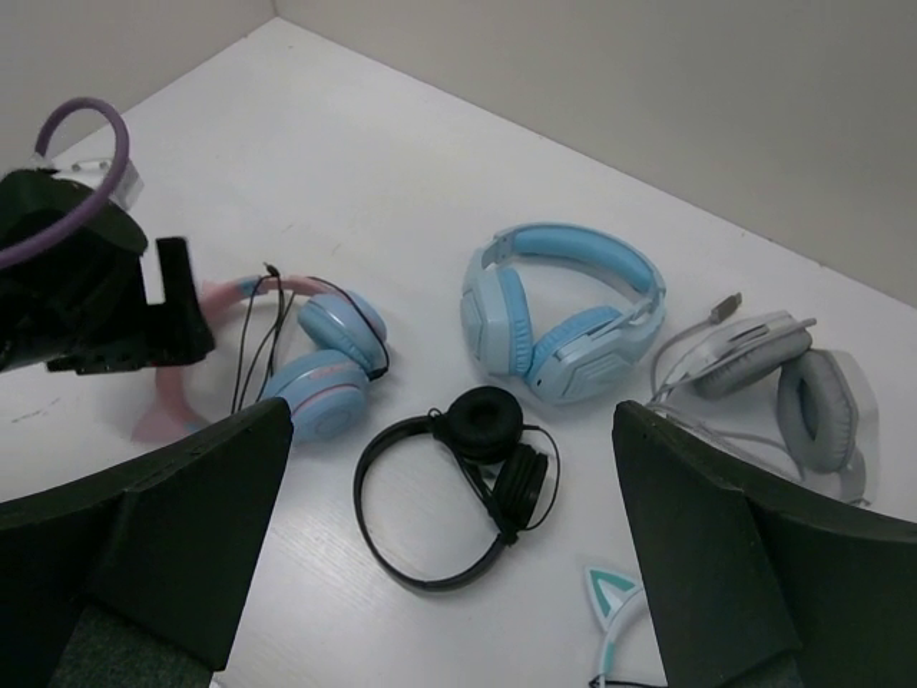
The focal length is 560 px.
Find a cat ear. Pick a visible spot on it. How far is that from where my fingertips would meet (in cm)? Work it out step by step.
Where the fingertips would meet: at (448, 412), depth ~ 14.9 cm
Cat ear: at (609, 586), depth ~ 45.0 cm
Ahead = object depth - fingertip depth = 45.0 - 14.9 = 30.1 cm
Right of the fingertips ~ 11.7 cm
Down from the fingertips ~ 17.9 cm
Total distance = sqrt(ahead**2 + right**2 + down**2) = sqrt(30.1**2 + 11.7**2 + 17.9**2) = 36.9 cm
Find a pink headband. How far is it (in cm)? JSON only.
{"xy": [169, 419], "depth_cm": 51.8}
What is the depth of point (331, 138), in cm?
72.7
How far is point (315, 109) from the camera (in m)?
0.755
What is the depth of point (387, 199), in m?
0.679
